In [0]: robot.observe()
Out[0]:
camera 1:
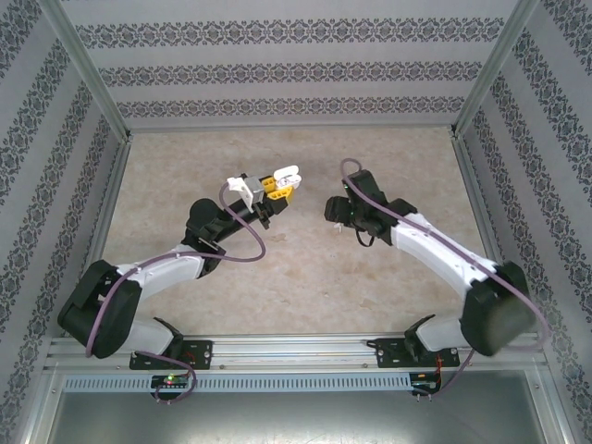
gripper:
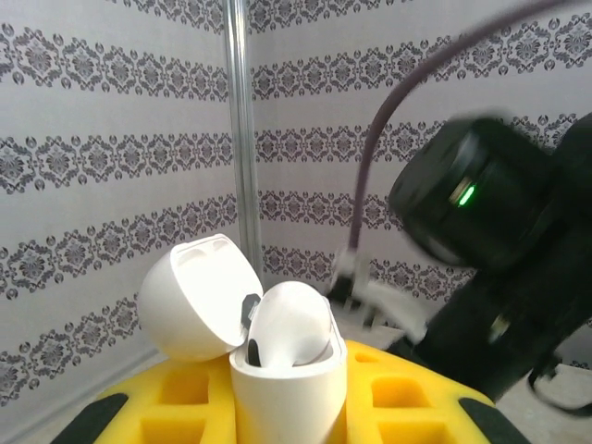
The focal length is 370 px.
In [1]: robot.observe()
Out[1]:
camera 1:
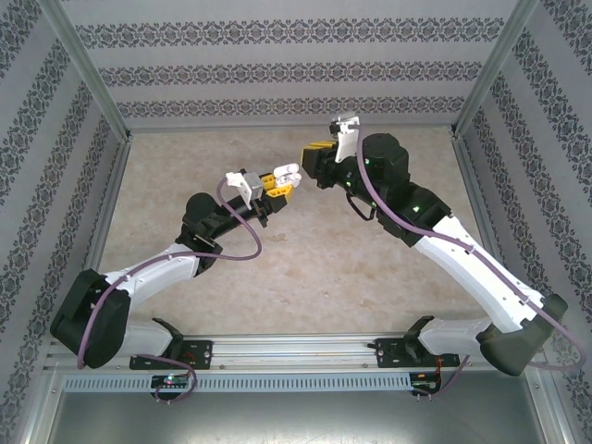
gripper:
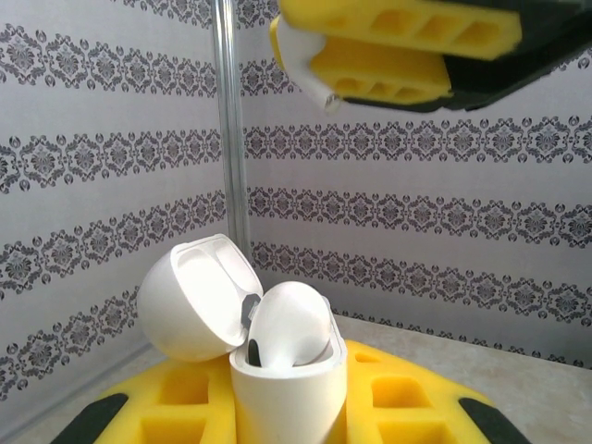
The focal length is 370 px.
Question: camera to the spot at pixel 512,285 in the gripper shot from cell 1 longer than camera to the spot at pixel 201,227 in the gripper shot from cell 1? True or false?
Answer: False

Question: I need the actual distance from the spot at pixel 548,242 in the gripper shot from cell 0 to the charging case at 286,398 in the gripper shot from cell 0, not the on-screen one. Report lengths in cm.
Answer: It's about 18.6 cm.

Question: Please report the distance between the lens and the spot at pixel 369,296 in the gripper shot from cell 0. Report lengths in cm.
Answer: 24.1 cm from the camera.

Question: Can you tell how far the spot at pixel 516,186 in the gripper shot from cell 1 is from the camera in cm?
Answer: The camera is 58.9 cm from the spot at pixel 516,186 in the gripper shot from cell 1.

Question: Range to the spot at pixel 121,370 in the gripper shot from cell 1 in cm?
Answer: Depth: 58.2 cm.

